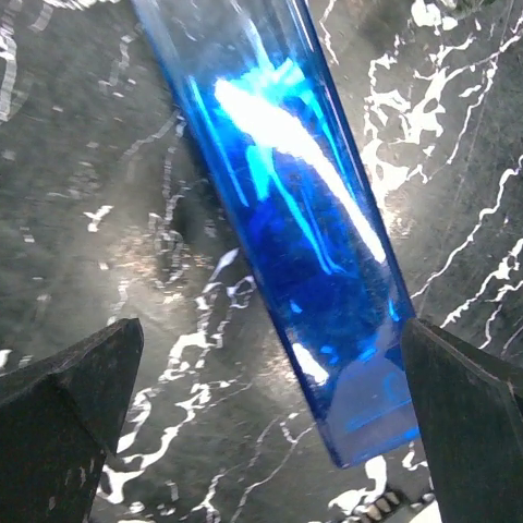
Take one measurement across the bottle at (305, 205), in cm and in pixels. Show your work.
Physical size ≈ 5.7 cm
Opposite edges: (239, 235), (367, 179)
Size in the image = √((367 − 239)² + (235 − 179)²) = 140 px
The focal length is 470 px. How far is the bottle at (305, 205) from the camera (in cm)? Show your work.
Depth = focal length × physical size ÷ size in the image = 470 × 5.7 ÷ 140 = 19.1 cm
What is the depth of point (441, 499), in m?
0.115
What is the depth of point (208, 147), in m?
0.186
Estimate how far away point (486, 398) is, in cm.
9.0
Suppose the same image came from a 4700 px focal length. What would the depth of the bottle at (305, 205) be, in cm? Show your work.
Depth = focal length × physical size ÷ size in the image = 4700 × 5.7 ÷ 140 = 191.4 cm
